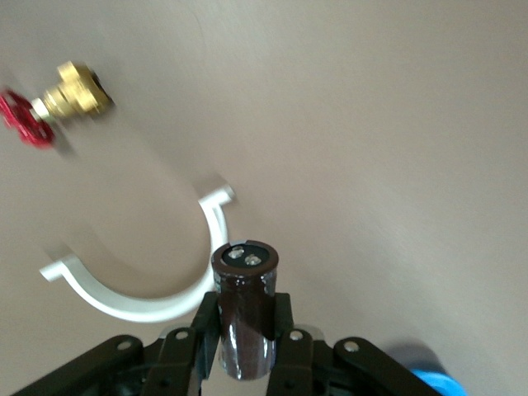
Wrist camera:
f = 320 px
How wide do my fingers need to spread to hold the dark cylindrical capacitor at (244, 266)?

About 24 millimeters.

